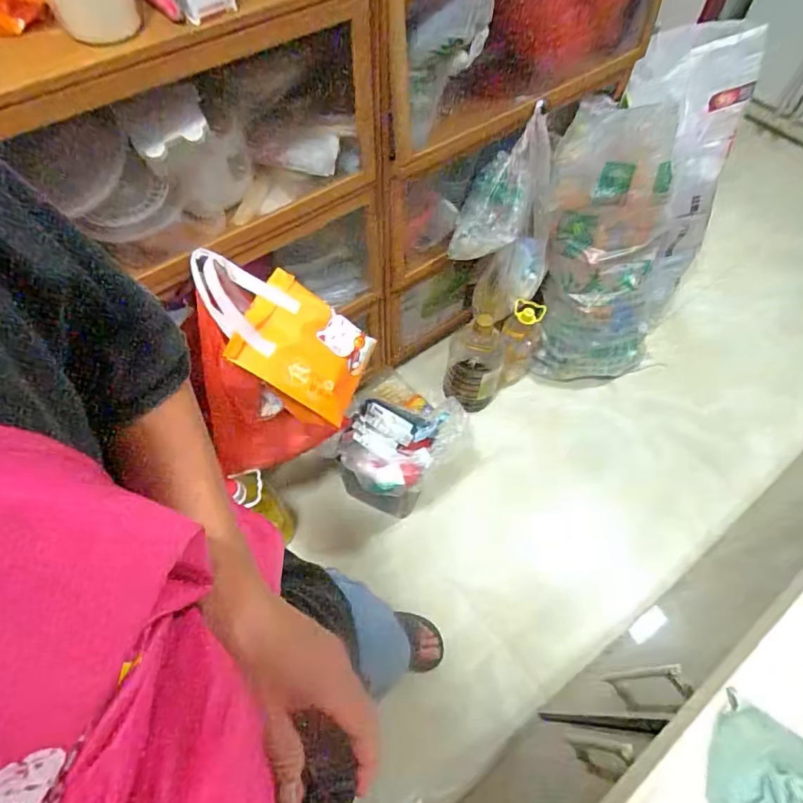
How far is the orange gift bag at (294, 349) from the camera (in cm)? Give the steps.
Edges: (190, 259), (356, 389)
Actual span ~ 39.0 cm
Span in the image = sqrt((356 - 190)**2 + (389 - 259)**2) = 211 px
Focal length ~ 510 px
Depth = focal length * actual span / span in the image = 510 * 39.0 / 211 = 94.3 cm
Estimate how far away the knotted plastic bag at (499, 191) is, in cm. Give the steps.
Edges: (542, 101), (471, 260)
Actual span ~ 40.9 cm
Span in the image = sqrt((542 - 471)**2 + (260 - 101)**2) = 174 px
Depth = focal length * actual span / span in the image = 510 * 40.9 / 174 = 119.9 cm
